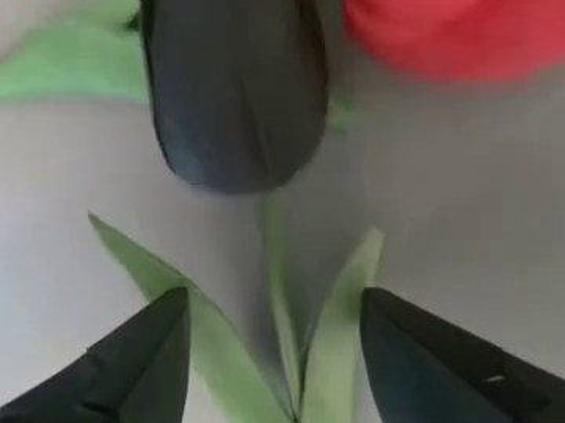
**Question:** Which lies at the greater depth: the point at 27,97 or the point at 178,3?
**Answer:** the point at 27,97

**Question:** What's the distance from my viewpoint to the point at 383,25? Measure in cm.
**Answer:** around 8.0 centimetres

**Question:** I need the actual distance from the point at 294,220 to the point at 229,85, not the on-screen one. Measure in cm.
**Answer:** around 4.7 centimetres

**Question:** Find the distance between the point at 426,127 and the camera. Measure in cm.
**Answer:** around 10.5 centimetres

